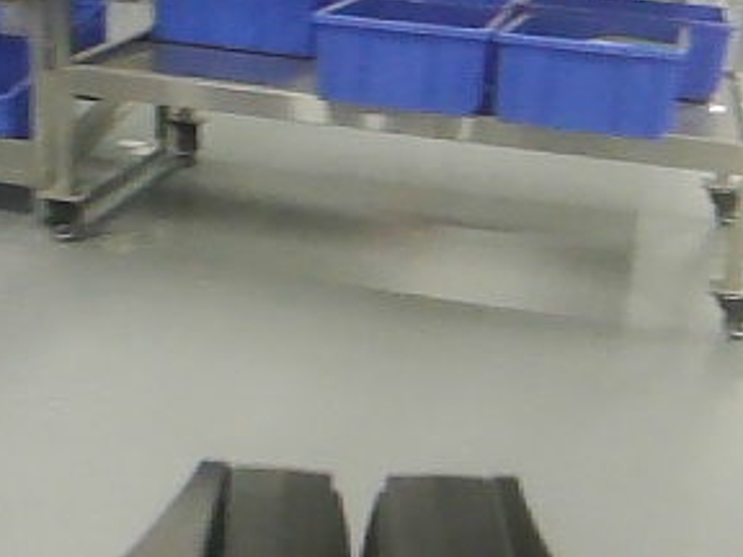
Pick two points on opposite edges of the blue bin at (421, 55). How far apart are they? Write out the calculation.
Actual size ≈ 32.7 cm
Endpoints: (318, 45), (490, 62)
Size in the image = √((490 − 318)² + (62 − 45)²) = 173 px
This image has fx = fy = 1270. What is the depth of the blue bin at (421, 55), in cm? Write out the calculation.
Distance from the camera = focal length × actual size / size in the image = 1270 × 32.7 / 173 = 240.1 cm
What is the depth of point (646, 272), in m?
2.694
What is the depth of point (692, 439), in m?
2.063
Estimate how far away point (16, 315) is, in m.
2.321
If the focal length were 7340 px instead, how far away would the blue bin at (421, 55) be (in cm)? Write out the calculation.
Distance from the camera = focal length × actual size / size in the image = 7340 × 32.7 / 173 = 1387.4 cm
